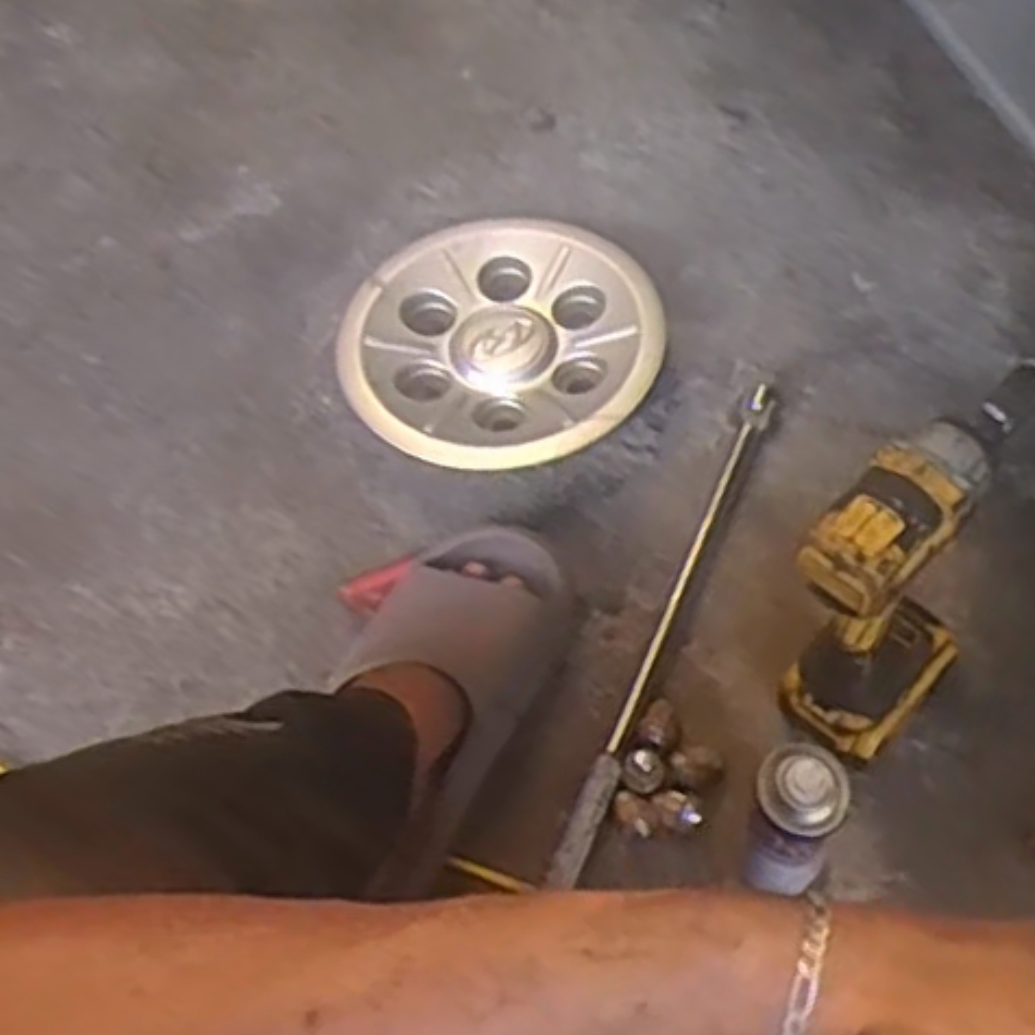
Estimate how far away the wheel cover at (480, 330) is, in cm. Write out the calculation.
Edges: (335, 345), (666, 345)
Actual size ≈ 26.3 cm
Apparent size = 666 - 335 = 331 px
Focal length ≈ 1280 px
Depth = focal length × actual size / apparent size = 1280 × 26.3 / 331 = 101.7 cm
